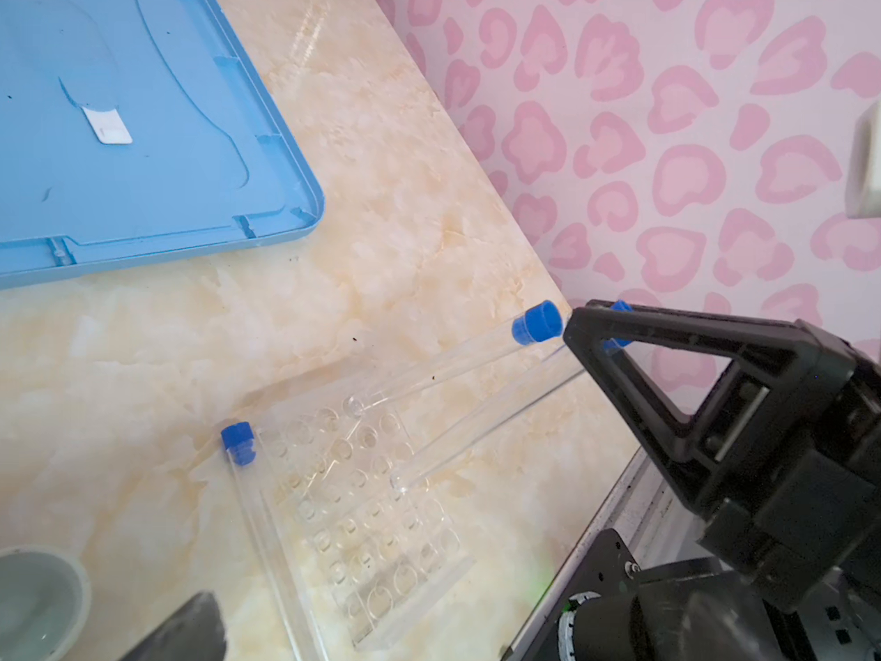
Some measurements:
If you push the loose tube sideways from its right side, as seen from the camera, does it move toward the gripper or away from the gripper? away from the gripper
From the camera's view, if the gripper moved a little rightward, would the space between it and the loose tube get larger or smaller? larger
